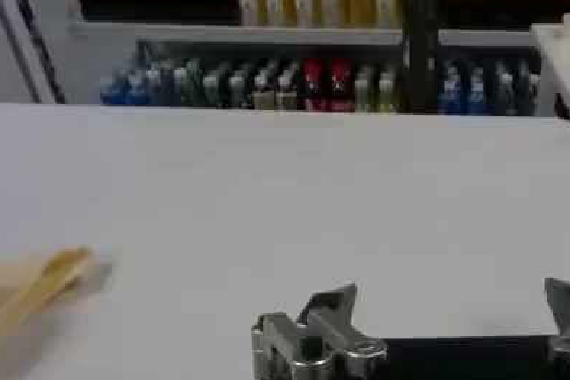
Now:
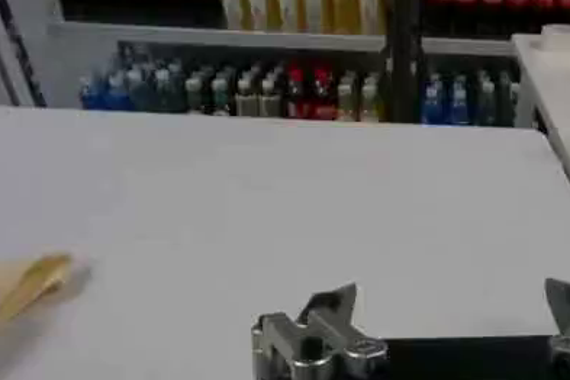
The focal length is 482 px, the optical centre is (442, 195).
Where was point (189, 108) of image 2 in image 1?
[206, 105]
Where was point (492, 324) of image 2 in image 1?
[529, 319]
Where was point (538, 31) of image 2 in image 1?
[559, 20]
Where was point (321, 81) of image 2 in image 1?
[337, 77]
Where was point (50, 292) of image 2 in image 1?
[70, 287]
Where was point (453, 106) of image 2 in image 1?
[471, 100]
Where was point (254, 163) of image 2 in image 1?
[274, 155]
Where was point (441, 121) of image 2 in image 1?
[460, 113]
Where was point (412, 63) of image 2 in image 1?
[429, 56]
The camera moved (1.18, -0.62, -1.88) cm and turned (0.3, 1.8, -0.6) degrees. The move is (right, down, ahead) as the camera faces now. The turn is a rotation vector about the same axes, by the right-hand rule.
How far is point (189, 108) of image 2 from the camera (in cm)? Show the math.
Match in image 1: (206, 105)
Lens distortion: small
Corrected for the turn = (206, 105) rotated by (-0.3, -1.8, 0.6) degrees = (188, 104)
Shift in y = 104 - 108 = -4 px, too small to triangulate
Estimated depth ≈ 138.8 cm
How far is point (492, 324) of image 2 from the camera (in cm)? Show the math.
Match in image 1: (529, 319)
Lens distortion: small
Corrected for the turn = (529, 319) rotated by (-0.3, -1.8, 0.6) degrees = (512, 322)
Shift in x = 512 - 492 = 20 px
Pixels from centre = 512 - 442 = 70 px
Depth = (focal length * move right - pixels from centre * move ahead) / shift = (482 * 1.18 - 70 * (-1.88)) / 20 = (568.76 - (-131.6)) / 20 = 700.36 / 20 = 35.0 cm
